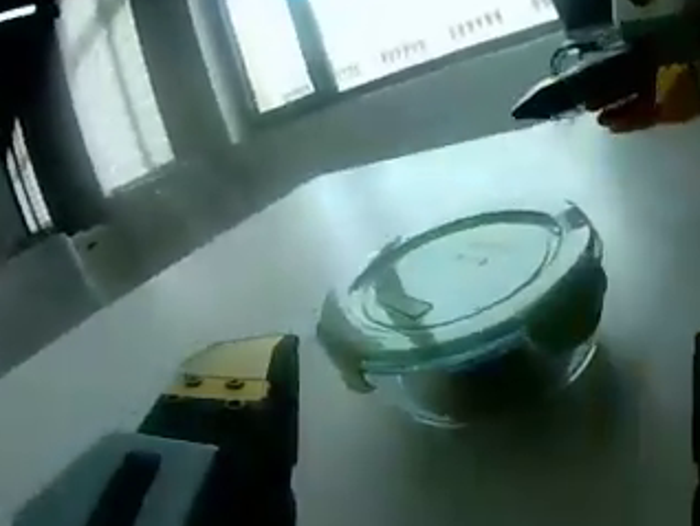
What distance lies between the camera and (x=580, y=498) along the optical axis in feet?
0.56

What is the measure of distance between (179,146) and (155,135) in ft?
1.21

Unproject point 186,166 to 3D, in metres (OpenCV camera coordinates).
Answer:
(-0.977, -0.493, 2.572)

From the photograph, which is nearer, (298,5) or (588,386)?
(588,386)

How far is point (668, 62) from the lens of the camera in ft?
0.88

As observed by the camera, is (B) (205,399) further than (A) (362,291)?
No

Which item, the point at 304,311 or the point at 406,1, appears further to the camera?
the point at 406,1

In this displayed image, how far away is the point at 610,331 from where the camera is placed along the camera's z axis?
0.25 metres

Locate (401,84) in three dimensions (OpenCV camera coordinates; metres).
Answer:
(0.163, -0.601, 1.496)

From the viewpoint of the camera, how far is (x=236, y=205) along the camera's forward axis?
241.2cm

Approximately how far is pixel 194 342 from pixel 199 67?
1949 millimetres

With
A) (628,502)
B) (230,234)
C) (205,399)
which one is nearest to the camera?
(205,399)

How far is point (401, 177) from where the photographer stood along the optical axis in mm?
852

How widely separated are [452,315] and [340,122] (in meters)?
1.62

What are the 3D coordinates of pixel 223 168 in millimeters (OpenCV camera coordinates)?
(-670, -445, 2331)

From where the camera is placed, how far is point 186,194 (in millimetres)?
2720

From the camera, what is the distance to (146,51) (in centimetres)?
236.7

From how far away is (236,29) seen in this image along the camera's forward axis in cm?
195.7

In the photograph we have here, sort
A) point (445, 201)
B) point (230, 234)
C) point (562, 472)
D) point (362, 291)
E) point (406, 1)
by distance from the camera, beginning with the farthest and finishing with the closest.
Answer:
point (406, 1), point (230, 234), point (445, 201), point (362, 291), point (562, 472)

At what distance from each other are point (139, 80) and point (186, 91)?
2.099ft

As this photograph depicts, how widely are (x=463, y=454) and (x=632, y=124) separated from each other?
0.30 m

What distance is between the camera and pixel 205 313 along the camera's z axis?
58.7cm

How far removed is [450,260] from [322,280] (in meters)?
0.29
